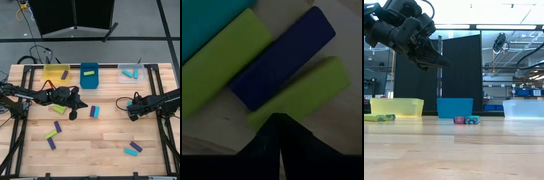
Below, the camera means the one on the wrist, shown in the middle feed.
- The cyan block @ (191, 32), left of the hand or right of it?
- left
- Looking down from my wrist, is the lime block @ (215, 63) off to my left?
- yes
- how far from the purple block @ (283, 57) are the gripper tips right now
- 4 cm
